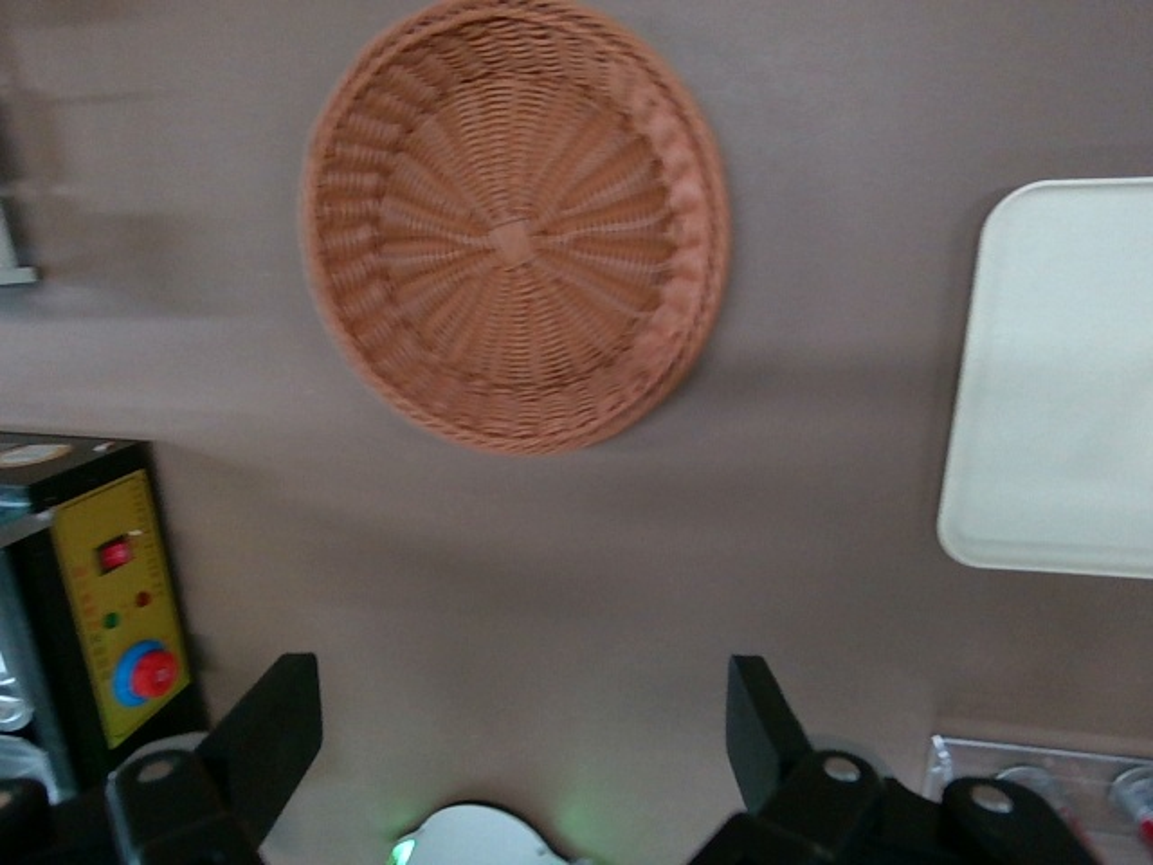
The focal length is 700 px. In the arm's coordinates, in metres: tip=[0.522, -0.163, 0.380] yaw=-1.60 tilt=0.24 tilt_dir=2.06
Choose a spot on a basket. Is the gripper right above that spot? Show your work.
Basket: pixel (516, 222)
Spot straight below the gripper: (662, 384)
Gap right in the image ≈ -0.109 m
Gap up in the image ≈ 0.107 m
Image right, in the arm's axes = (cos(yaw), sin(yaw)) = (cos(-1.60), sin(-1.60)) = (-0.029, -1.000)
Image up, in the arm's axes = (-sin(yaw), cos(yaw)) = (1.000, -0.029)
Move = gap right × image right + gap up × image up = -0.109 × (-0.029, -1.000) + 0.107 × (1.000, -0.029) = (0.110, 0.106) m
New position = tip + move = (0.522, -0.163) + (0.110, 0.106) = (0.632, -0.057) m
Length of the move = √(0.110² + 0.106²) = 0.153 m
Lined up (within 0.02 m)? 0.153 ≥ 0.02, so no
